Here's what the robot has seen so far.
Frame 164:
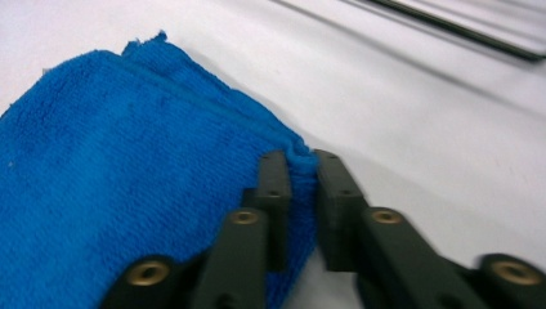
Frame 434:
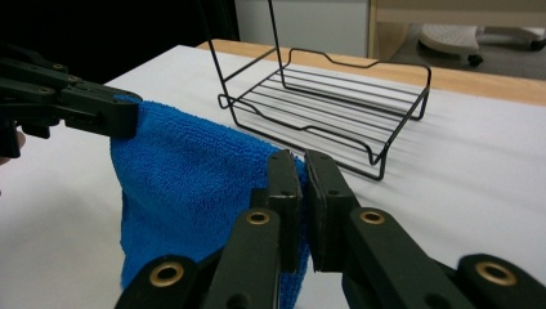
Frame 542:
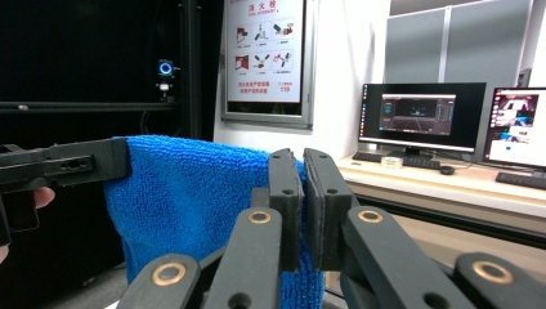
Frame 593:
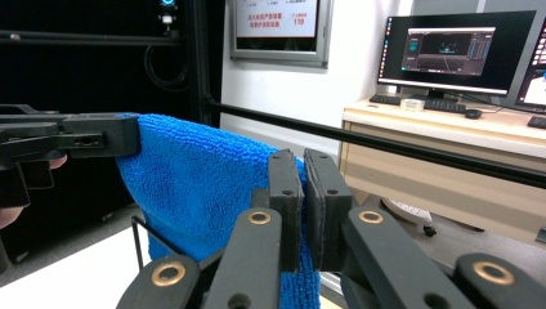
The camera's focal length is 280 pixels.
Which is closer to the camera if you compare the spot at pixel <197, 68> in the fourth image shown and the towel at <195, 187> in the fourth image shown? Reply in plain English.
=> The closer one is the towel at <195, 187> in the fourth image shown.
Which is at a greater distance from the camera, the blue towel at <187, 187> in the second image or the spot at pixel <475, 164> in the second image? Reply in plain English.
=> I'd go with the spot at pixel <475, 164> in the second image.
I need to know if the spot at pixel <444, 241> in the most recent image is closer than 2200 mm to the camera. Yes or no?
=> Yes
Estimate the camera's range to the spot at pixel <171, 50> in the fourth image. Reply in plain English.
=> Roughly 1456 mm.
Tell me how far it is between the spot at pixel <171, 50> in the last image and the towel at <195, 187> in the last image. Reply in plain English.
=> approx 1485 mm
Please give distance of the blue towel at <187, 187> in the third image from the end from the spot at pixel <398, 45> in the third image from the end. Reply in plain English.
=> They're about 1973 mm apart.
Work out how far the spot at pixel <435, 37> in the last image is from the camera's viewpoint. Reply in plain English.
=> 1398 mm, roughly.
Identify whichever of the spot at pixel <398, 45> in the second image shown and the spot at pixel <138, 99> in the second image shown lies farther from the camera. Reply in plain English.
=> It would be the spot at pixel <398, 45> in the second image shown.
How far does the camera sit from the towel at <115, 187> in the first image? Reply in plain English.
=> That's 99 mm.
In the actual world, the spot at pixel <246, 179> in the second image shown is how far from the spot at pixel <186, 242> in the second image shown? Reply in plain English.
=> Close to 70 mm.
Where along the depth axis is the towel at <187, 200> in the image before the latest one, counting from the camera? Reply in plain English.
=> The towel at <187, 200> in the image before the latest one sits about 160 mm away.
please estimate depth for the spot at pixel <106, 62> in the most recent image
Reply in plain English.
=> Around 1231 mm.
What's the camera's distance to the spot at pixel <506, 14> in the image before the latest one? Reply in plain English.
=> About 1440 mm.
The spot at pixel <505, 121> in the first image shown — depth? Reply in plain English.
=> 114 mm from the camera.
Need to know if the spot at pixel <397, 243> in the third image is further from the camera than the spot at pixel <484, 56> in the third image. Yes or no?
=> No
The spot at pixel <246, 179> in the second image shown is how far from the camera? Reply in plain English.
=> 131 mm.
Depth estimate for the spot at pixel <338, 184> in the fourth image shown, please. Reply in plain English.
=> Estimated at 83 mm.
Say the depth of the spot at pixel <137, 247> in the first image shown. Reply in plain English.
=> Maybe 88 mm.
